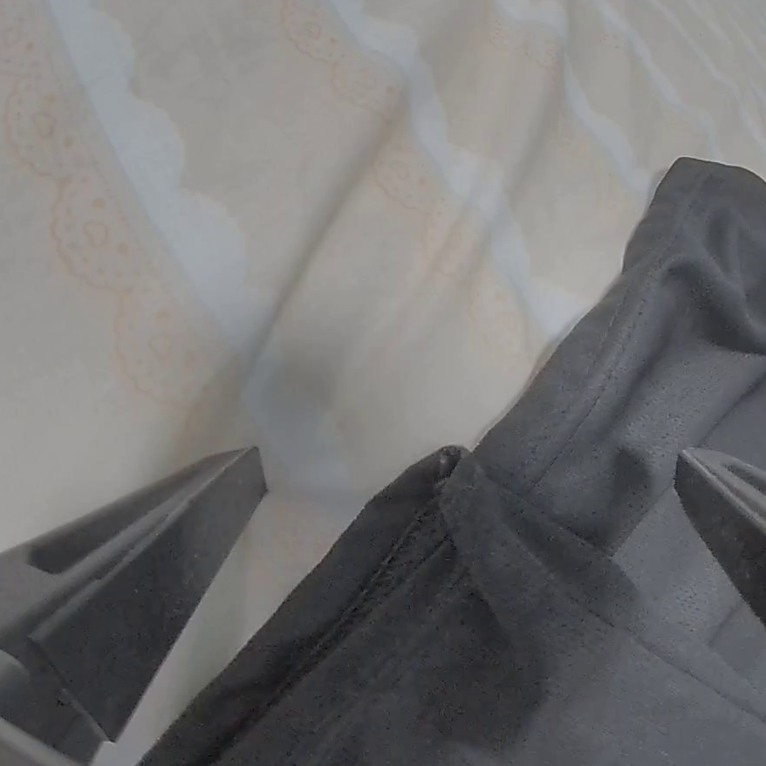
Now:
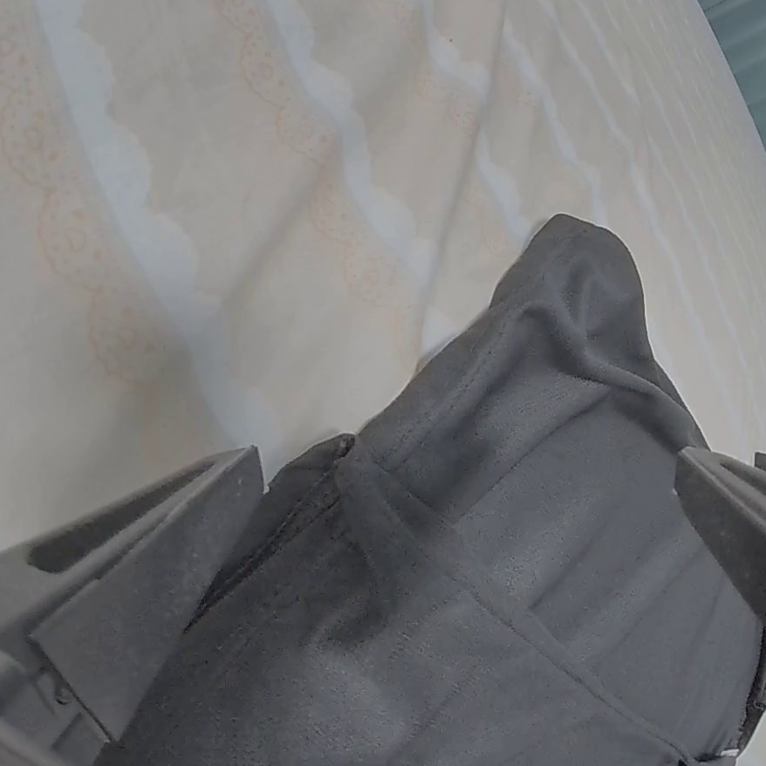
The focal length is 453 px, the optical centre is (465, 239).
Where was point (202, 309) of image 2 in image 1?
[258, 303]
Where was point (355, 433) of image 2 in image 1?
[465, 445]
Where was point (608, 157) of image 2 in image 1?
[714, 101]
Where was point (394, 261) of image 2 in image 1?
[498, 226]
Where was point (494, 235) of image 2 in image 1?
[611, 190]
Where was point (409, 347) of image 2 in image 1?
[522, 332]
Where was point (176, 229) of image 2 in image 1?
[219, 209]
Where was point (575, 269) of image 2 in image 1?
[714, 218]
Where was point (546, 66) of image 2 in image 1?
[627, 11]
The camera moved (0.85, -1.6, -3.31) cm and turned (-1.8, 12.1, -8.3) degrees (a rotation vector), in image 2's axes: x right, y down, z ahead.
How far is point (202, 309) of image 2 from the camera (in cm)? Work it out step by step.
Same point in image 1: (258, 303)
Lens distortion: too large to triangulate
Depth ≈ 11.3 cm
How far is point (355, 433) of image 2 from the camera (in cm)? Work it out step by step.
Same point in image 1: (465, 445)
Lens distortion: too large to triangulate
Depth ≈ 13.4 cm
